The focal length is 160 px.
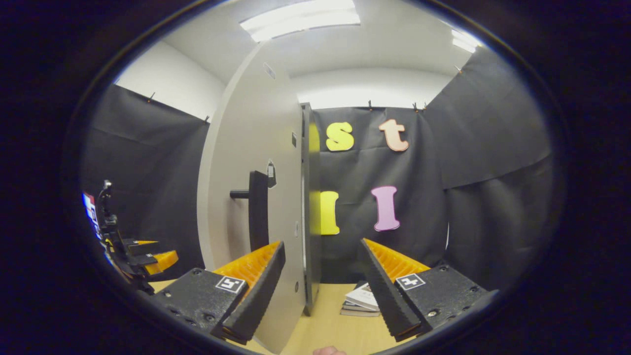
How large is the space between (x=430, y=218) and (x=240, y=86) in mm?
928

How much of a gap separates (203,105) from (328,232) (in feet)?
4.99

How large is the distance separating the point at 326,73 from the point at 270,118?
1.50 m

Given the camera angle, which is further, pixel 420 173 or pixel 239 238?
pixel 420 173

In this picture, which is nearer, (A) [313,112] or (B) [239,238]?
(B) [239,238]

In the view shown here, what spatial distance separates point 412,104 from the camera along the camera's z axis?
852 millimetres

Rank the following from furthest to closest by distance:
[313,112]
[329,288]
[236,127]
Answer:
[313,112], [329,288], [236,127]

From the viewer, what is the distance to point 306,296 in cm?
37.6

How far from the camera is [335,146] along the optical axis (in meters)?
0.88

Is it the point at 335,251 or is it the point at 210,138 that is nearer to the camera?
the point at 210,138

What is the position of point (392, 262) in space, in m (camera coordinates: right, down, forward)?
(0.059, 0.071, 0.098)

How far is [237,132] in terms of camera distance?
6.93 inches

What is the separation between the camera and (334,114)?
925 mm

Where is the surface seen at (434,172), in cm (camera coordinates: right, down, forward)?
(64.6, -5.3, 69.3)

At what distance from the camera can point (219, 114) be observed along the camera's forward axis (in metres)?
0.15

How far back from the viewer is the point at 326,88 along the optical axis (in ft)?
3.85

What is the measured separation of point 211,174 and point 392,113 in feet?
3.47

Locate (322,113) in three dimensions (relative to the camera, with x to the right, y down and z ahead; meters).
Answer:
(0.039, -0.497, 0.936)

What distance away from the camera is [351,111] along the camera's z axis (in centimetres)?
91.2

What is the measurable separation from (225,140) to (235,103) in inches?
2.59

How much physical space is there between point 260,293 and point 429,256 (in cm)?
90.4

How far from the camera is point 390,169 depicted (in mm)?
773

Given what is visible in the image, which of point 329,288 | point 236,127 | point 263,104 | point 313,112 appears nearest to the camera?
point 236,127
